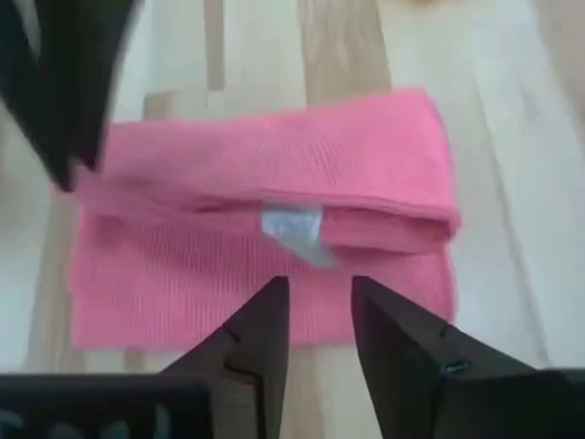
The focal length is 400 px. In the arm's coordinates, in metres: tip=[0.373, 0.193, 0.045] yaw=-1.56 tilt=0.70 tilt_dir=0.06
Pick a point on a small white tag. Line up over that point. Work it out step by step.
Small white tag: at (290, 223)
Where the gripper would land: (313, 313)
Offset right in the image ≈ -0.008 m
Offset up in the image ≈ 0.023 m
Image right, in the arm's axes = (cos(yaw), sin(yaw)) = (cos(-1.56), sin(-1.56)) = (0.011, -1.000)
Image up, in the arm's axes = (-sin(yaw), cos(yaw)) = (1.000, 0.011)
Move = offset right * image right + offset up * image up = -0.008 * (0.011, -1.000) + 0.023 * (1.000, 0.011) = (0.023, 0.008) m
Target = tip + move = (0.373, 0.193) + (0.023, 0.008) = (0.396, 0.201) m
Distance to move = sqrt(0.023^2 + 0.008^2) = 0.024 m
Lined up to begin with (within 0.02 m)? 0.024 >= 0.02, so no
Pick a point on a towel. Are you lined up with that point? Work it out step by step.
Towel: at (177, 256)
Where the gripper would land: (313, 313)
Offset right in the image ≈ -0.060 m
Offset up in the image ≈ 0.025 m
Image right, in the arm's axes = (cos(yaw), sin(yaw)) = (cos(-1.56), sin(-1.56)) = (0.011, -1.000)
Image up, in the arm's axes = (-sin(yaw), cos(yaw)) = (1.000, 0.011)
Move = offset right * image right + offset up * image up = -0.060 * (0.011, -1.000) + 0.025 * (1.000, 0.011) = (0.024, 0.060) m
Target = tip + move = (0.373, 0.193) + (0.024, 0.060) = (0.397, 0.253) m
Distance to move = sqrt(0.024^2 + 0.060^2) = 0.065 m
Lined up (within 0.02 m)? 0.065 >= 0.02, so no
